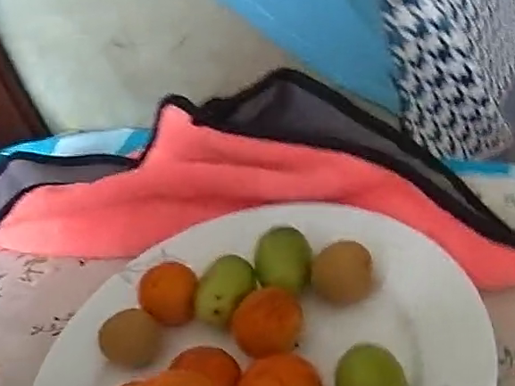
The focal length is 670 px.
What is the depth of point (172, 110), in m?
0.38
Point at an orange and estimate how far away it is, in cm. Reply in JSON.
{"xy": [265, 324], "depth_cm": 27.0}
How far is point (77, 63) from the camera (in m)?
0.49
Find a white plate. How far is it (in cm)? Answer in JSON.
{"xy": [424, 312], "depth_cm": 26.1}
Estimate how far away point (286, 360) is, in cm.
24.9
